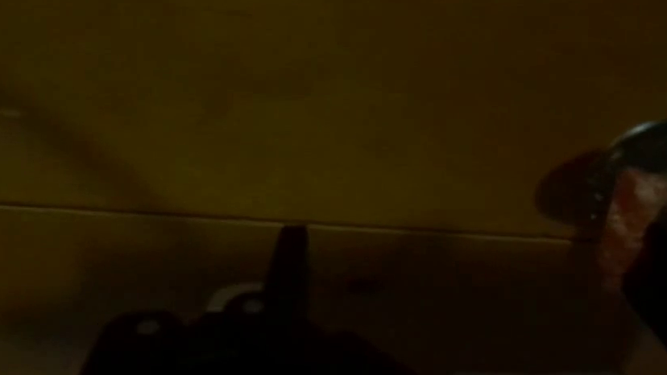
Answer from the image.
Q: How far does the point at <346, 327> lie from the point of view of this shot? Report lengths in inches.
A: 7.7 in
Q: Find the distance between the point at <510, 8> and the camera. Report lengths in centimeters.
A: 13.1 cm
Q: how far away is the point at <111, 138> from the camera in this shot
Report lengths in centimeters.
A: 14.9 cm
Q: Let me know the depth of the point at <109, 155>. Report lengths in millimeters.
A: 152 mm
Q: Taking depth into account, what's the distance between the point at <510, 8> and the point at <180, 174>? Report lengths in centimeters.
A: 9.2 cm
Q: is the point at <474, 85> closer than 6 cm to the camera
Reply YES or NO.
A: NO
